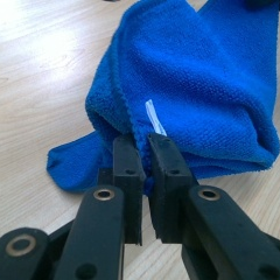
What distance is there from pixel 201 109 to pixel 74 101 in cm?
14.2

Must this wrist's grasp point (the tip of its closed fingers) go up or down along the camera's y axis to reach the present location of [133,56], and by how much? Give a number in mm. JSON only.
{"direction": "up", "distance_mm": 51}

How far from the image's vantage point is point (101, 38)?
32.2 centimetres

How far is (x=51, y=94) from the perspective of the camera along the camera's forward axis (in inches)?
9.58

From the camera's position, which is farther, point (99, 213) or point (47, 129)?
point (47, 129)

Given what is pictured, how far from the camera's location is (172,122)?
5.39 inches

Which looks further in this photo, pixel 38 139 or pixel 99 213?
pixel 38 139

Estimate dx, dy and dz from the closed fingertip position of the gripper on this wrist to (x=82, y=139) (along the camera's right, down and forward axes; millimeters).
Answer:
(-46, -8, 90)

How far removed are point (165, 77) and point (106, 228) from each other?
9.9cm

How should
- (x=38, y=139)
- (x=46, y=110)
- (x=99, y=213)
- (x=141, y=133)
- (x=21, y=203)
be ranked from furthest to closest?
(x=46, y=110)
(x=38, y=139)
(x=21, y=203)
(x=141, y=133)
(x=99, y=213)

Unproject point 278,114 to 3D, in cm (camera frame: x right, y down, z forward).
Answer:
(15.1, -2.8, 29.4)

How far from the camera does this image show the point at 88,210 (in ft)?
0.21

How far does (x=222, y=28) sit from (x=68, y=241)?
0.21m

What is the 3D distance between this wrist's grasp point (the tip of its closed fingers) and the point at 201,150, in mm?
43

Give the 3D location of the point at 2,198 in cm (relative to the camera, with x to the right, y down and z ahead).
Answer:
(-9.8, 4.2, 17.1)

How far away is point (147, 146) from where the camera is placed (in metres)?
0.10

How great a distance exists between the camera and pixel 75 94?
0.25m

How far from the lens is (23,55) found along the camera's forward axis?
10.76 inches

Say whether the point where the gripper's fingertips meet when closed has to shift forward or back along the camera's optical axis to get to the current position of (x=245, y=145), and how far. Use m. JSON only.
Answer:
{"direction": "forward", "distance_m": 0.034}

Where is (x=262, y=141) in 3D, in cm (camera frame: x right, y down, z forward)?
(8.0, 0.1, 17.4)

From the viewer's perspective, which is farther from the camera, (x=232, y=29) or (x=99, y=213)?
(x=232, y=29)

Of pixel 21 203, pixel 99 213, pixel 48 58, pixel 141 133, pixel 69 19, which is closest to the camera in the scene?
pixel 99 213

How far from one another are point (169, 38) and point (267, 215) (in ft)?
0.52

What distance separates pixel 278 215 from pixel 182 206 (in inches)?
6.65

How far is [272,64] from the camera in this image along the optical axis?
21.3cm

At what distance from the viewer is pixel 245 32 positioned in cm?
21.7
